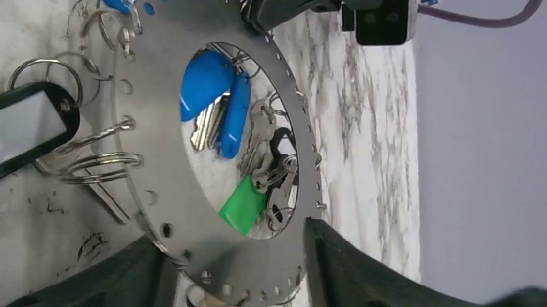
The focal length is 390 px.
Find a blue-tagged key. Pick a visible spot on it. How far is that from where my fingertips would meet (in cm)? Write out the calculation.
Where the fingertips would meet: pixel (244, 228), depth ≈ 14.9 cm
Blue-tagged key: pixel (233, 125), depth ≈ 20.4 cm
Ahead = object depth - fingertip depth = 20.4 - 14.9 = 5.5 cm
Right of the fingertips ≈ -0.8 cm
Down from the fingertips ≈ -4.7 cm
Distance = sqrt(ahead^2 + right^2 + down^2) = sqrt(5.5^2 + (-0.8)^2 + (-4.7)^2) = 7.3 cm
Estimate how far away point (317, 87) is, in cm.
31.7
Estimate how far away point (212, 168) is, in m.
0.203
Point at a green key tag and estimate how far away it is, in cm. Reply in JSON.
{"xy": [247, 203], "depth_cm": 21.9}
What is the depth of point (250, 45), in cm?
18.5
